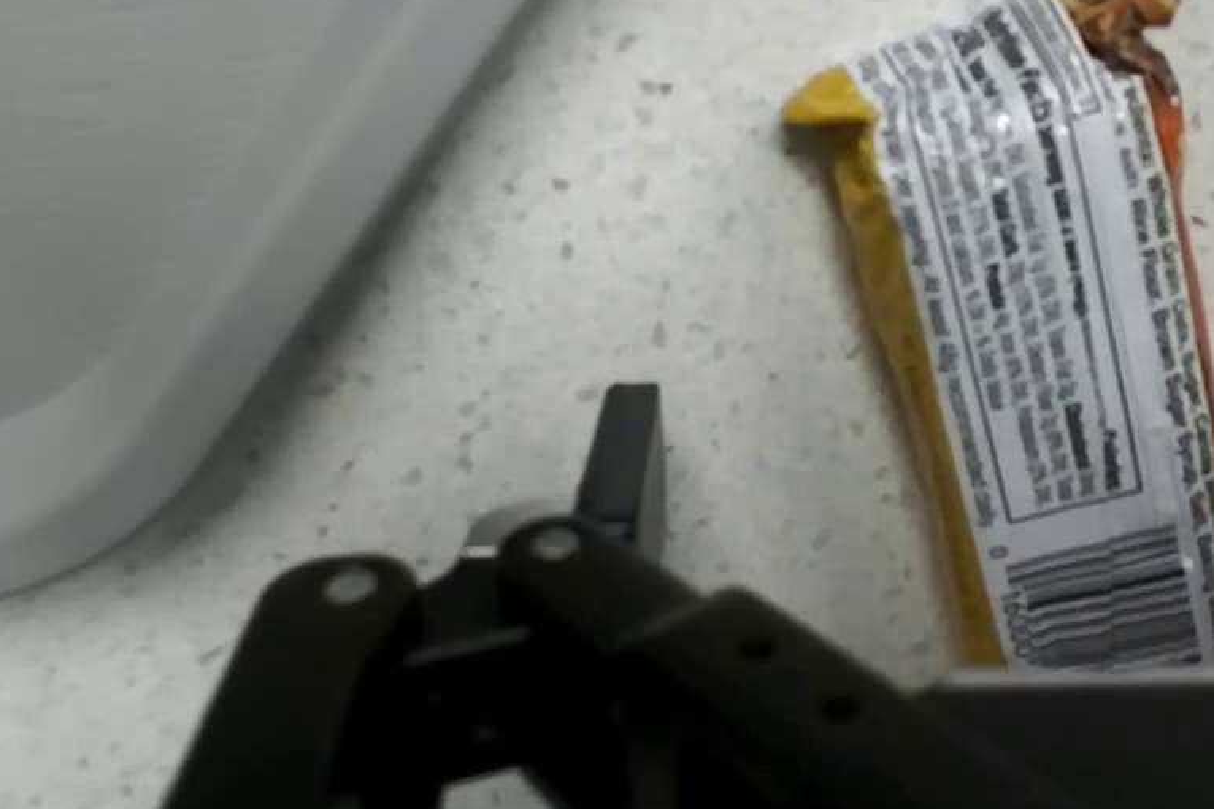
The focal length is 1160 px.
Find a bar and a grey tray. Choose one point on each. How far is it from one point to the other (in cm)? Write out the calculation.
Bar: pixel (1048, 324), depth ≈ 14.5 cm
Grey tray: pixel (49, 54), depth ≈ 14.9 cm
Difference in the image plane ≈ 13.2 cm
Depth difference = 14.9 - 14.5 = 0.4 cm
Straight-line distance = √(difference in the image plane² + depth difference²) = √(13.2² + 0.4²) = 13.2 cm
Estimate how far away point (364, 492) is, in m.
0.17
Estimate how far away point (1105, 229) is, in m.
0.14
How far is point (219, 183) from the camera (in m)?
0.15
